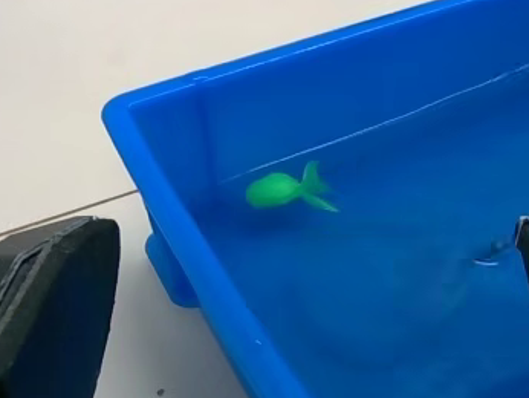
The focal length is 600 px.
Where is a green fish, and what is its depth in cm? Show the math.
Position in the image: (275, 189)
Endpoints: (253, 182), (328, 186)
Size in the image = √((328 - 253)² + (186 - 182)²) = 75 px
True size ≈ 3.5 cm
Distance from the camera = focal length · true size / size in the image = 600 · 3.5 / 75 = 28.0 cm
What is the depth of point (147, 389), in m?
0.215
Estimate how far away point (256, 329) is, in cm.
15.3
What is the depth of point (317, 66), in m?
0.255
